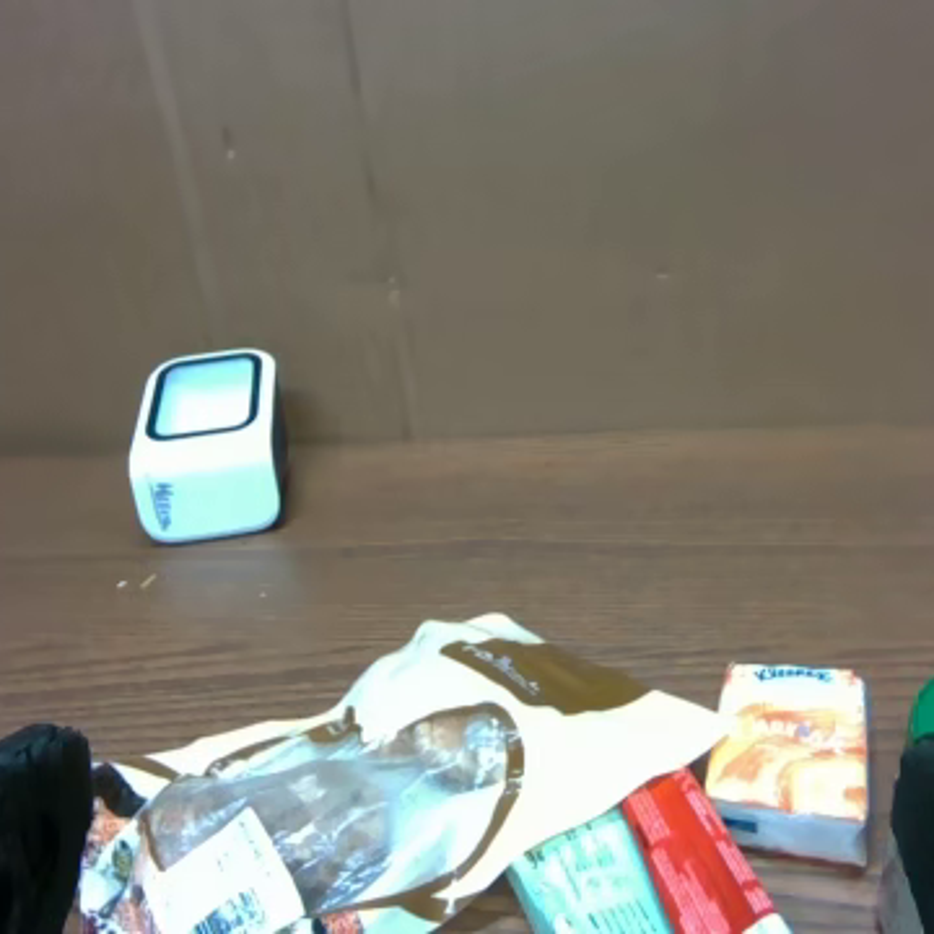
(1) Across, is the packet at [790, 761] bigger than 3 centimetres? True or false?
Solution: True.
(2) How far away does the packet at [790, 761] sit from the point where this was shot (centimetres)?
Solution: 29.3 centimetres.
